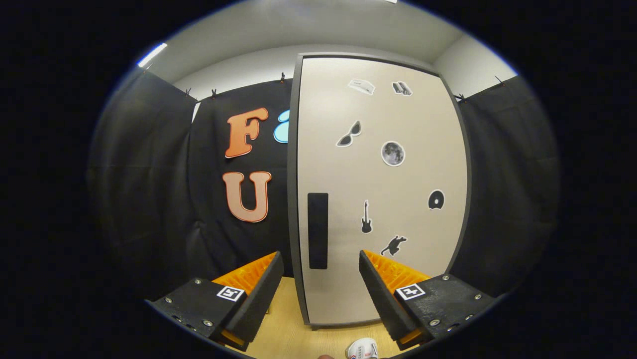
Prompt: How far away does the spot at pixel <298, 217> sit from the point where this was shot?
Response: 0.254 m

Prompt: The spot at pixel <364, 147> is how far from the camera?
Response: 0.243 m

Prompt: How far back from the lens is the spot at pixel <380, 214>?
Response: 0.247 m

Prompt: Identify the one closer to the camera: the spot at pixel <241, 192> or the spot at pixel <359, 92>.
Response: the spot at pixel <359, 92>

Prompt: How much distance separates the camera from the spot at pixel <413, 103>?
Response: 0.232 m

Prompt: Estimate depth: the spot at pixel <312, 174>.
Response: 0.249 m

Prompt: Estimate, in the real 3D scene, the distance from the spot at pixel <413, 103> to the spot at pixel <312, 174>.
Response: 0.242 m

Prompt: How much distance lies between the spot at pixel <241, 192> and the spot at pixel <298, 217>, point to point?
Response: 0.619 m

